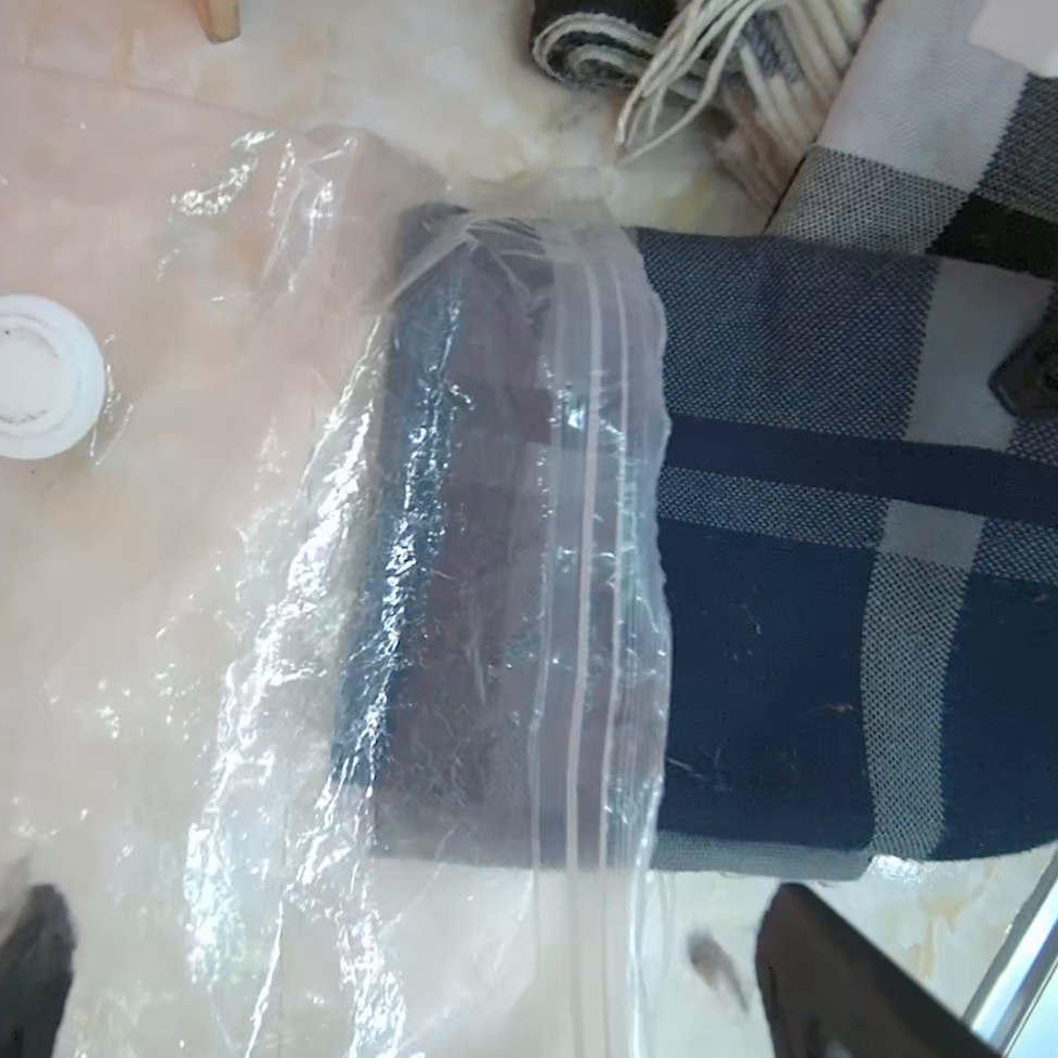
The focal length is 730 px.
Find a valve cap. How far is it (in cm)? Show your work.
Position in the image: (24, 388)
Endpoints: (25, 294), (25, 460)
Span in pixels = 460 − 294 = 166 px
Physical span ≈ 5.8 cm
Distance from the camera = focal length × physical span ÷ span in pixels = 730 × 5.8 ÷ 166 = 25.5 cm
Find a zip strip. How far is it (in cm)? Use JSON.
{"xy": [598, 545], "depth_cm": 19.0}
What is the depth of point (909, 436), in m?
0.26
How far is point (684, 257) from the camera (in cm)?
27.8
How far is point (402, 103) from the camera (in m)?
0.33
